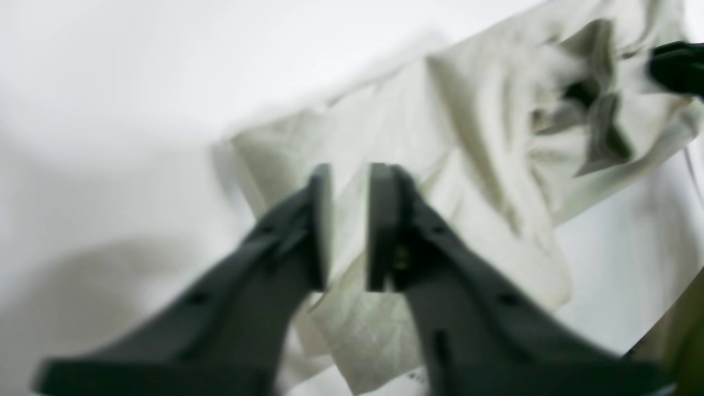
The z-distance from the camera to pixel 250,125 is 18.2 centimeters.
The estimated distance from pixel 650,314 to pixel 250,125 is 38.9 centimeters.
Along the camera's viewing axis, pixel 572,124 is 24.5 centimeters out.
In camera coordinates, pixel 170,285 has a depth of 17.2 centimeters.
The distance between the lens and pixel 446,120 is 20.8 centimeters.
